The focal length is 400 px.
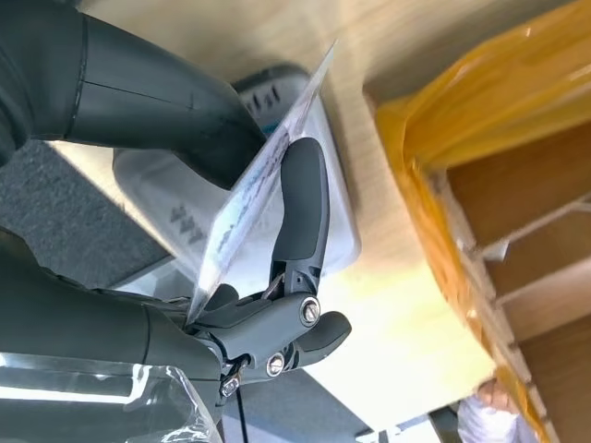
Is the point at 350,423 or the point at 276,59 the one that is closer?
the point at 276,59

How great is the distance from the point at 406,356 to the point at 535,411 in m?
0.220

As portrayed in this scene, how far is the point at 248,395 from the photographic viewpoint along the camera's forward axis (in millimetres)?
2163

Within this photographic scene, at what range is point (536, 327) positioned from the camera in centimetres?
23.4

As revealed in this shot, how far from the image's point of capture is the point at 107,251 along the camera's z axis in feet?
3.828

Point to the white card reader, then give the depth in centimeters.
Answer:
(153,197), 16.0 centimeters

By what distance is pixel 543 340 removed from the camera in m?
0.234

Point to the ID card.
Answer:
(263,185)

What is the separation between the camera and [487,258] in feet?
0.560

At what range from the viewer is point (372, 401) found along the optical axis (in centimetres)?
48.1

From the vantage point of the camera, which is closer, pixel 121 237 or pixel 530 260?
pixel 530 260

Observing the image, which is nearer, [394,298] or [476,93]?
[476,93]

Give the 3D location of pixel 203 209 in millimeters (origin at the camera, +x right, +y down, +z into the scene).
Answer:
(-40, -5, 171)

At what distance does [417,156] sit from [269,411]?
2.541m

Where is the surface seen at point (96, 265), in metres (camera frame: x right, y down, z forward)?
(-0.623, 0.137, 1.194)

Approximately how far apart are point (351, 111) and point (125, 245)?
1.128m

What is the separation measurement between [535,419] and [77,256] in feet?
4.026

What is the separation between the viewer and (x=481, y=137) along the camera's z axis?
0.466ft

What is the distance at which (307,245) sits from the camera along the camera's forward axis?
0.130 m
